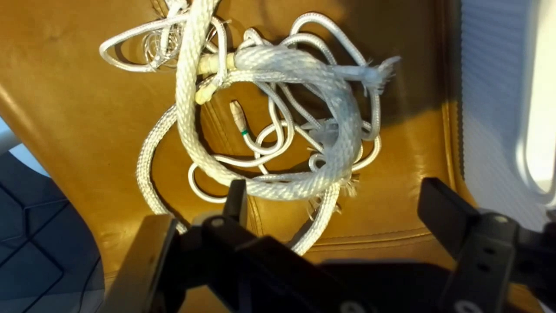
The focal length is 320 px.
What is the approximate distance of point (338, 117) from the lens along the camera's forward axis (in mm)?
273

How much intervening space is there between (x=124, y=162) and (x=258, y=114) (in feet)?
0.548

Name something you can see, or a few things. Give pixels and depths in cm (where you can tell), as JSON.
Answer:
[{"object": "thick white braided rope", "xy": [350, 130]}, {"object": "narrow green band", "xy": [244, 131]}, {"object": "frayed white tuft", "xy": [382, 73], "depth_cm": 25.4}]

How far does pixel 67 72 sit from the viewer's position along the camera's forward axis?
1.033 ft

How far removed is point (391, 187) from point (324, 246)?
3.82 inches

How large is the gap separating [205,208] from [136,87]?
15.1 cm

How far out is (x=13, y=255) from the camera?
1.658m

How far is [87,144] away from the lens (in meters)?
0.350

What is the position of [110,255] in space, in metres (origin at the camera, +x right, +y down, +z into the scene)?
(-0.211, 0.126, 0.402)

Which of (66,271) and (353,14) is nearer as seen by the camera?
(353,14)

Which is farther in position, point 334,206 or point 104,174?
point 104,174

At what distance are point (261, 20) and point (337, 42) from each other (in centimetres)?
6.6

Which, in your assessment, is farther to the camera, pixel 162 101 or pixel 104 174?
pixel 104 174

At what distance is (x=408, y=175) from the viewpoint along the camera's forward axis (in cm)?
30.5

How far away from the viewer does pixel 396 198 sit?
316 mm

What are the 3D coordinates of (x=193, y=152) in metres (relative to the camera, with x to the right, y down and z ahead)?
(-0.085, -0.004, 0.324)

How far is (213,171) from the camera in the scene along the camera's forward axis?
0.332 metres

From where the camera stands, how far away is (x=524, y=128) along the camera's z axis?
0.164 meters
